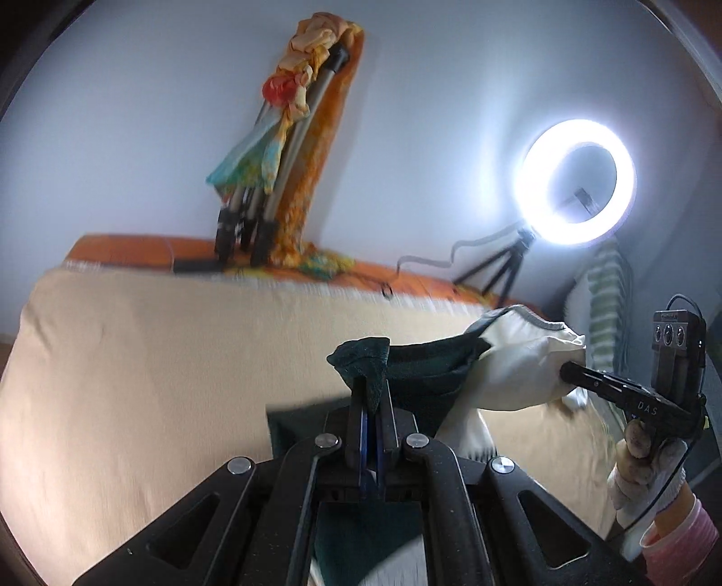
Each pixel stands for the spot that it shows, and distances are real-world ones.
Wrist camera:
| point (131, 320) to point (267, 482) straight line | 247 millimetres |
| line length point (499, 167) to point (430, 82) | 193 millimetres |
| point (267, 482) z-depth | 62 millimetres |
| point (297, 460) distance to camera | 66 millimetres |
